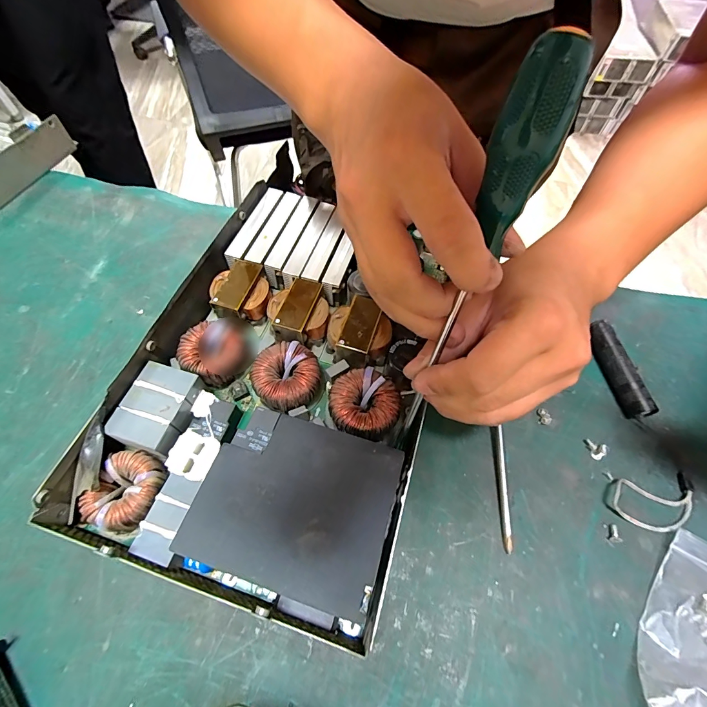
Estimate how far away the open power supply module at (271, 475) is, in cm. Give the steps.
Edge pixels: (298, 195), (146, 569)
Actual size ≈ 31.0 cm
Size in the image = sqrt((298 - 146)^2 + (569 - 195)^2) = 404 px
Focal length ≈ 360 px
Distance from the camera = focal length * actual size / size in the image = 360 * 31.0 / 404 = 27.6 cm
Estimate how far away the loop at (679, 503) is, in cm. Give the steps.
Edge pixels: (606, 503), (693, 499)
Actual size ≈ 6.0 cm
Size in the image = sqrt((693 - 606)^2 + (503 - 499)^2) = 87 px
Distance from the camera = focal length * actual size / size in the image = 360 * 6.0 / 87 = 24.8 cm
